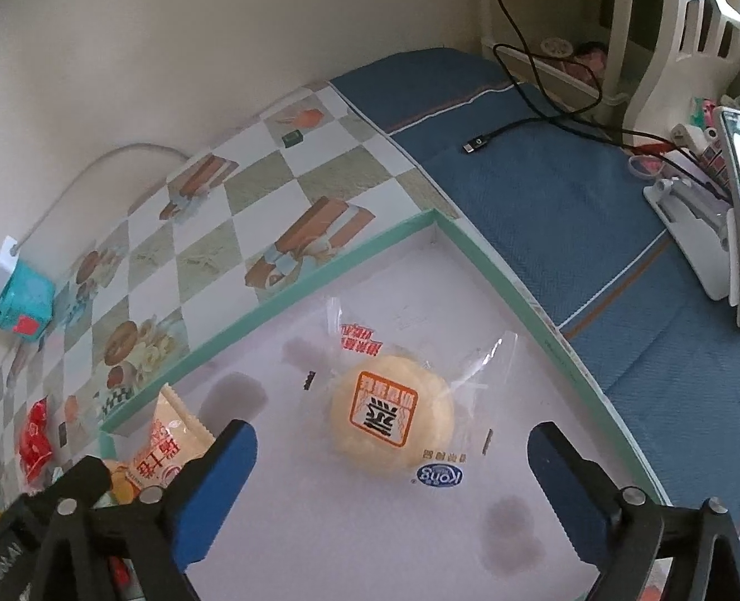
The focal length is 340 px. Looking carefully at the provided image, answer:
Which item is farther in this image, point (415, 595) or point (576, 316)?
point (576, 316)

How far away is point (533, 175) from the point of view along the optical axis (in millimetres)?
235

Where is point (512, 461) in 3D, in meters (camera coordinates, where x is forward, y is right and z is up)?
(0.151, 0.073, -0.082)

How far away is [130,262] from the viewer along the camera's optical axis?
300 mm

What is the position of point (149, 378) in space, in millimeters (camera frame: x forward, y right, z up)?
(227, -177, -58)

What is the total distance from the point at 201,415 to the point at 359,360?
132 mm

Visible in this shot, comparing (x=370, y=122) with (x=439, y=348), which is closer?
(x=439, y=348)

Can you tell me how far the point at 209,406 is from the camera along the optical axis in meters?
0.20

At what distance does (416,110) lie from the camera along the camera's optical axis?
30.1 centimetres

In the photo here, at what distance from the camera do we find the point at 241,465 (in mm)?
92

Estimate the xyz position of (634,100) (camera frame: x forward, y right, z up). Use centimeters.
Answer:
(19.8, 23.0, 18.7)

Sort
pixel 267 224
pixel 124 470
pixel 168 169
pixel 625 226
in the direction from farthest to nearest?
1. pixel 168 169
2. pixel 267 224
3. pixel 625 226
4. pixel 124 470

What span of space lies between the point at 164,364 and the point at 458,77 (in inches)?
16.11

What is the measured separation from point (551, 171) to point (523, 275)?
10.8 centimetres

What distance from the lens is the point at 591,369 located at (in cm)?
16.4

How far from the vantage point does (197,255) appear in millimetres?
272

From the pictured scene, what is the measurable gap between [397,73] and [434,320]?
32.5 cm

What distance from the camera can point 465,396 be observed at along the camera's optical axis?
13.4cm

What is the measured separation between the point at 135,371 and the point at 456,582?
27.8cm

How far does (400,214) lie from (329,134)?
5.40 inches

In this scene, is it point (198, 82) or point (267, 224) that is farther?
point (198, 82)

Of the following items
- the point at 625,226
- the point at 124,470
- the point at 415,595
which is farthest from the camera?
the point at 625,226

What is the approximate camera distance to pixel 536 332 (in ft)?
0.54
